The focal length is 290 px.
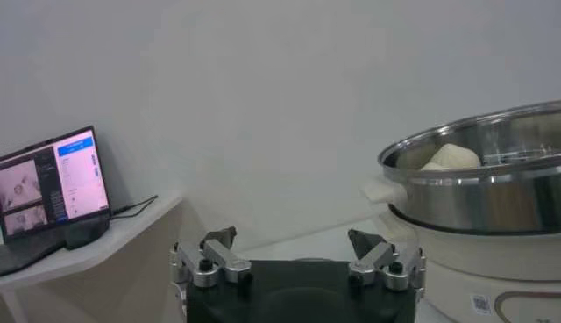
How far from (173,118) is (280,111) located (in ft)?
0.934

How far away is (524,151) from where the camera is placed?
45.4 centimetres

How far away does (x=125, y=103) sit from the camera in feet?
2.524

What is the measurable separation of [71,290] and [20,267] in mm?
475

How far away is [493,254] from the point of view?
29.4 cm

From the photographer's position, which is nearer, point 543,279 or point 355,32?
point 543,279

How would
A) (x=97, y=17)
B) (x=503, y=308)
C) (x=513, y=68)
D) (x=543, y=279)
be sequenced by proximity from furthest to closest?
(x=97, y=17) → (x=513, y=68) → (x=503, y=308) → (x=543, y=279)

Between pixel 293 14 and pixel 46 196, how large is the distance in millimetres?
830

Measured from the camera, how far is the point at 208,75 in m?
0.732

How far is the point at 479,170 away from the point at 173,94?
27.42 inches

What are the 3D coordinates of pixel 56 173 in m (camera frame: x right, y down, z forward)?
(-0.628, 0.029, 0.795)

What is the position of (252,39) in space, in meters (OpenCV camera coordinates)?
(-0.073, -0.299, 0.702)

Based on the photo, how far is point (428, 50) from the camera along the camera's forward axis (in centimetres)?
66.2

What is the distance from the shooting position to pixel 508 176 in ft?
0.864

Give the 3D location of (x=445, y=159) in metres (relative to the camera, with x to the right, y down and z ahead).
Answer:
(0.256, -0.005, 0.447)

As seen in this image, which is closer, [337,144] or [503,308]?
[503,308]

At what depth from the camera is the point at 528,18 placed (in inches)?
24.48

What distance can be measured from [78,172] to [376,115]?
31.69 inches

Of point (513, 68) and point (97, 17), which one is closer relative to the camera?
point (513, 68)

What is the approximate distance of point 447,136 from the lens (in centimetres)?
49.6

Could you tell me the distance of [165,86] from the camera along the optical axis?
2.459 feet

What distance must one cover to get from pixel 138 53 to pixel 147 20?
3.38 inches

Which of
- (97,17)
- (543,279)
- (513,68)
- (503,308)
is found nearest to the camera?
(543,279)
